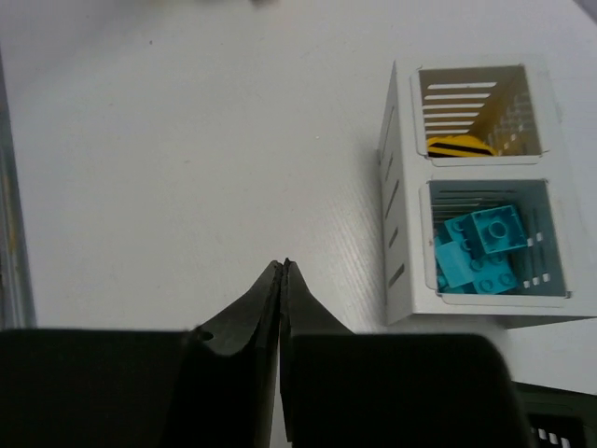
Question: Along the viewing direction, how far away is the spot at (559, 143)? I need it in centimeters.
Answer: 23.8 cm

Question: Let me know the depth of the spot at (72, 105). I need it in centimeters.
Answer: 47.1 cm

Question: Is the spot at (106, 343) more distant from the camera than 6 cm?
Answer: Nope

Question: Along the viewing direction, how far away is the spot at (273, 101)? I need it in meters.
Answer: 0.434 m

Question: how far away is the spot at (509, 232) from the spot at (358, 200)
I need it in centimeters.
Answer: 15.4 cm

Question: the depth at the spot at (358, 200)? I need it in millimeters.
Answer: 381 mm

